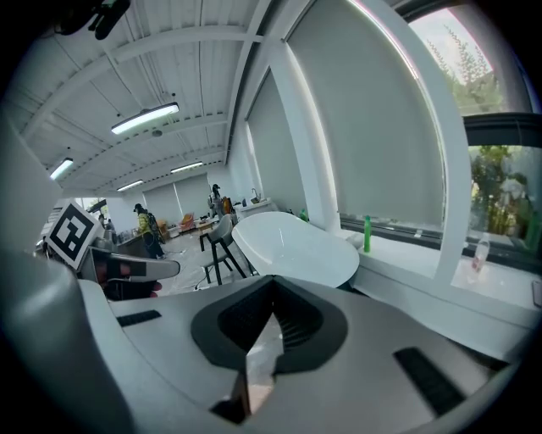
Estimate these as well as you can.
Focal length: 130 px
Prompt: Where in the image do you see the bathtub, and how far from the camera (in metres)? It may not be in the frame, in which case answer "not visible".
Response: (x=291, y=246), 1.4m

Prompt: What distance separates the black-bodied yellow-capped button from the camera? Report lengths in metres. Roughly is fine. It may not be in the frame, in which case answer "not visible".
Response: not visible

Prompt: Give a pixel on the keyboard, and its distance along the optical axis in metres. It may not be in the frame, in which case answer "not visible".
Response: not visible

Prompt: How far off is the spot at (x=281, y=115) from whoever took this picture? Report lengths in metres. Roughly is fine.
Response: Maybe 1.3m.

